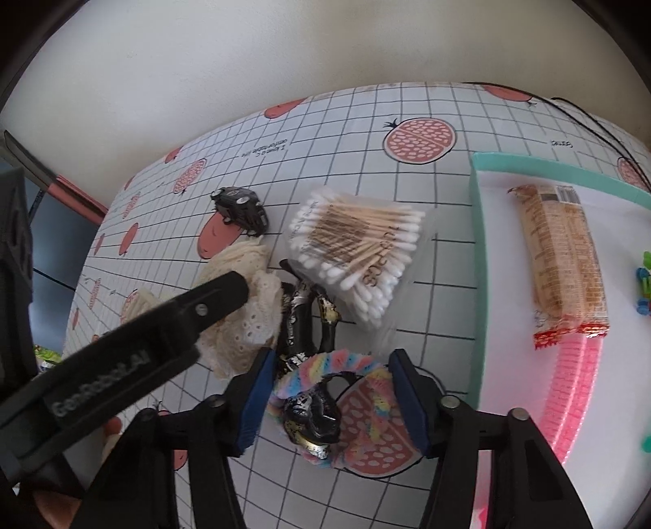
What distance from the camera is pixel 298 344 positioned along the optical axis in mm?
115

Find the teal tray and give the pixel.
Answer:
(480,260)

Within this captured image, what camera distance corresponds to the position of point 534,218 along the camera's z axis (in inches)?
4.10

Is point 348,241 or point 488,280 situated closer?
point 488,280

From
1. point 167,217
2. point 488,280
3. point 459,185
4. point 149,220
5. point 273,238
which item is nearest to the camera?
point 488,280

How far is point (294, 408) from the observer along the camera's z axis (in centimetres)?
10.3

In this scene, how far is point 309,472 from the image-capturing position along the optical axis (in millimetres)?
118

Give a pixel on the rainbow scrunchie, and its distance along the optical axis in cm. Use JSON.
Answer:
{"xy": [325, 366], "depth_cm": 10.3}

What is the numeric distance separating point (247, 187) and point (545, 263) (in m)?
0.254

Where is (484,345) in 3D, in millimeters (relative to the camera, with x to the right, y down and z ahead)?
(66, 25, 90)

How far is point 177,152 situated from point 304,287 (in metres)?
0.474

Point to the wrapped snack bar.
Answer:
[563, 260]

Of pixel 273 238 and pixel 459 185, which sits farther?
pixel 273 238

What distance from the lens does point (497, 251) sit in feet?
0.398

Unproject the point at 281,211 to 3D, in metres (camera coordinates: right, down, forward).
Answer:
(-0.040, -0.062, 0.198)

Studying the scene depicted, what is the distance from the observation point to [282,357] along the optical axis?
0.369ft

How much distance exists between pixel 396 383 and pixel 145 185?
0.590 m

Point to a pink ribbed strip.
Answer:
[577, 390]

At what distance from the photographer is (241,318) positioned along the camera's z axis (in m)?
0.111

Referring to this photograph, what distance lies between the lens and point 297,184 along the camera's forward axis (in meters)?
0.203

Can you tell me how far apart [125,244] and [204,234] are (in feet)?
0.848
